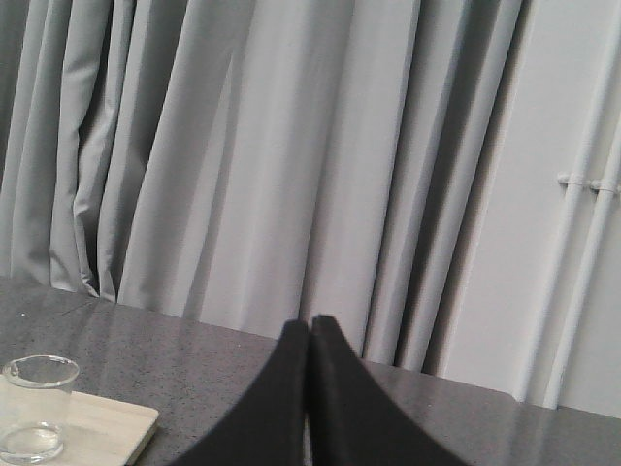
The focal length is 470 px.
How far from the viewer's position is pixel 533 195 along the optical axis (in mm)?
739

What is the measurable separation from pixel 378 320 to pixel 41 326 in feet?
1.571

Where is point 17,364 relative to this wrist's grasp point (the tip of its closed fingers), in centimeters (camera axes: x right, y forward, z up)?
(-21.9, 23.6, -7.3)

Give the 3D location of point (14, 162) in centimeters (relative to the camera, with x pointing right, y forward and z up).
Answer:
(-46.9, 75.0, 9.4)

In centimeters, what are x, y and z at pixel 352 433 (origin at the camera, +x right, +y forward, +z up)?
(0.5, 6.8, -3.0)

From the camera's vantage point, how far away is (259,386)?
0.082 m

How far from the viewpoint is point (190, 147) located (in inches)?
30.16

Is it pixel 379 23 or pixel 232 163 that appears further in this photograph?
pixel 232 163

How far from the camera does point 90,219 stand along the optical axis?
29.52 inches

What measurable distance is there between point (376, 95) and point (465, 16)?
17.5 centimetres

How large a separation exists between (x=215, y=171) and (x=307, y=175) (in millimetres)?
155

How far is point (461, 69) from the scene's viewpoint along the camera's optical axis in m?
0.752

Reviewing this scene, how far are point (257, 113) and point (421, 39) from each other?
0.282 meters

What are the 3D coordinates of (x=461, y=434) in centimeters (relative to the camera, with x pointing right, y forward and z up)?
(17.8, 58.0, -25.6)

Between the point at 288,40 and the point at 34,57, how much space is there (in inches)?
15.36

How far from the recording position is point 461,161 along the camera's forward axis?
0.747 meters

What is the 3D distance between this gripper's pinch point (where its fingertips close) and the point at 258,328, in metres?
0.671

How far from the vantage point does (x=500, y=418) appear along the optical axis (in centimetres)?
65.5

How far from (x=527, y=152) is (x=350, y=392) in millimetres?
741

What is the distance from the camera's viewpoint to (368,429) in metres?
0.069

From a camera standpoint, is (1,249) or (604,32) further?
(1,249)

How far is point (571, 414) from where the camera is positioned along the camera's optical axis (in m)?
0.735

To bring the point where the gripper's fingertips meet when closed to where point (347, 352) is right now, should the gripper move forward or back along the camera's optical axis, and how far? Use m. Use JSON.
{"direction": "back", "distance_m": 0.023}

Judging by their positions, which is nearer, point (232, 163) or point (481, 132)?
point (481, 132)

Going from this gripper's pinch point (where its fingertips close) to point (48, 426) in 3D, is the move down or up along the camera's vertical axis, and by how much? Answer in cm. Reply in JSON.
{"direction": "down", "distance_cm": 12.0}
